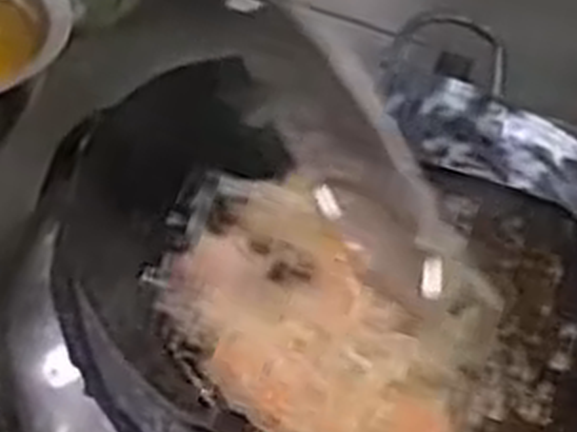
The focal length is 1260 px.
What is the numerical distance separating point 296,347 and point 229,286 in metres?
0.067

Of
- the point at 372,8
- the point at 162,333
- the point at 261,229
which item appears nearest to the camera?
the point at 162,333

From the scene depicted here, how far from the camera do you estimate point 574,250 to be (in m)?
0.997

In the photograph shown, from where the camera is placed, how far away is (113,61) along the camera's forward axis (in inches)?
53.07

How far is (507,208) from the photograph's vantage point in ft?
3.401

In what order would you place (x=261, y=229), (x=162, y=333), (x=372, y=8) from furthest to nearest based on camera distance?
(x=372, y=8), (x=261, y=229), (x=162, y=333)

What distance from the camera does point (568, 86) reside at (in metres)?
1.637

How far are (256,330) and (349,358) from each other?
2.62 inches

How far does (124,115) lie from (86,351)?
195 millimetres

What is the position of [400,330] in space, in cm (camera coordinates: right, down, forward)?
(7.8, 8.1, 92.7)

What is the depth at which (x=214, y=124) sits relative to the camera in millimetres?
1011

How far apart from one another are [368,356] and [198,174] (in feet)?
0.680

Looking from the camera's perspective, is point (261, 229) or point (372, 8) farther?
point (372, 8)

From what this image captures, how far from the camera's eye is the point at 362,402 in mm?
872

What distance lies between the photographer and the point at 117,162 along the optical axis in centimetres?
99.3

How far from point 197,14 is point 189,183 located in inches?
20.44

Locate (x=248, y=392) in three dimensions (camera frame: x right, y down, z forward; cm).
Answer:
(-2.8, 11.9, 86.3)

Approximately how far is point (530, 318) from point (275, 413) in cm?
21.1

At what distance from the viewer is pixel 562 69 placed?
5.359 ft

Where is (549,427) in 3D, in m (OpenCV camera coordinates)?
(0.173, 0.142, 0.898)

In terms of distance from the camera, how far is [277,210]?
3.251 ft
